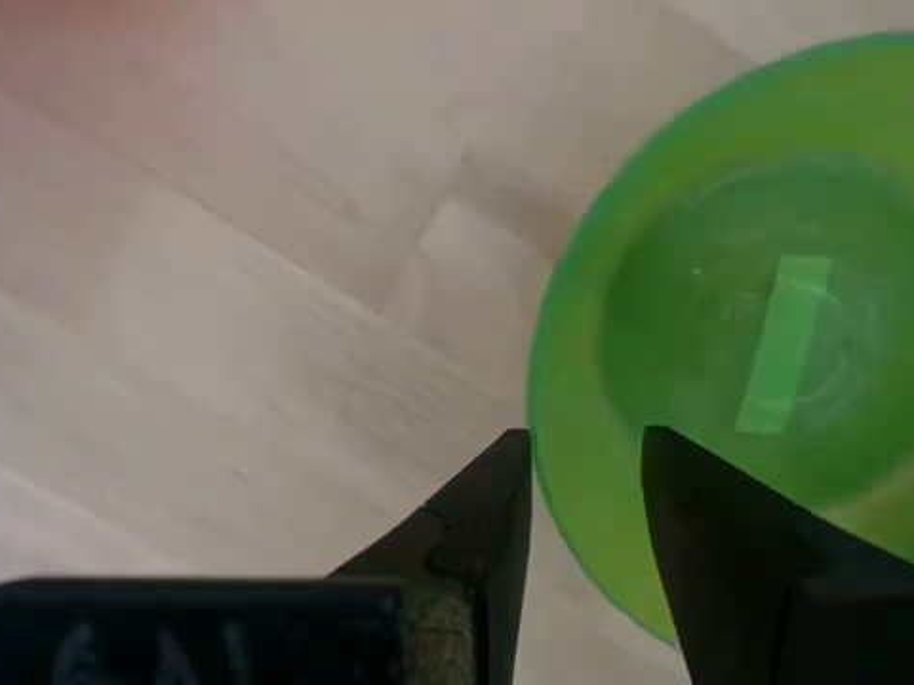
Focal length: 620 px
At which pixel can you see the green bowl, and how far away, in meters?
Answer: (787, 343), 0.142 metres
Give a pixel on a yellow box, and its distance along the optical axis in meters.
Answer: no yellow box in this image
